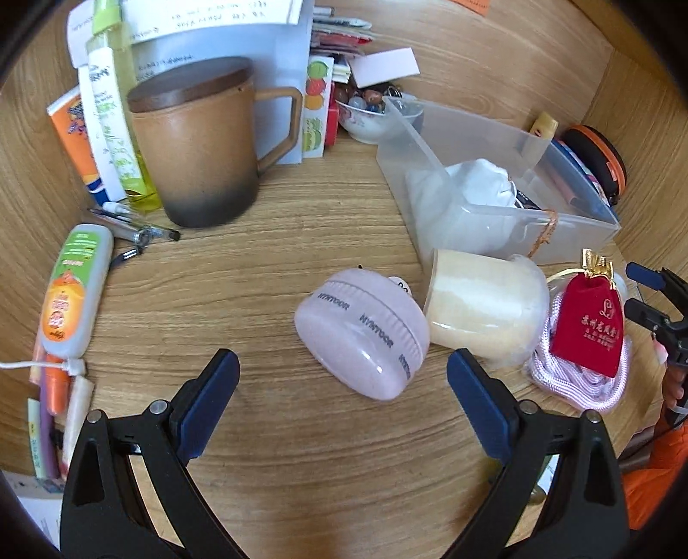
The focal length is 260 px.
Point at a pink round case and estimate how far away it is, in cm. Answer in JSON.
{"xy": [361, 336], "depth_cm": 9.6}
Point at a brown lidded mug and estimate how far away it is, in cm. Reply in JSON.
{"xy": [198, 146], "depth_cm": 12.7}
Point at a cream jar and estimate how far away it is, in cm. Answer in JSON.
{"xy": [486, 314], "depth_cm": 11.7}
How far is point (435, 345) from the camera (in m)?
0.160
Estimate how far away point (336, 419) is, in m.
0.129
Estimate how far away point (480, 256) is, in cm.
13.3
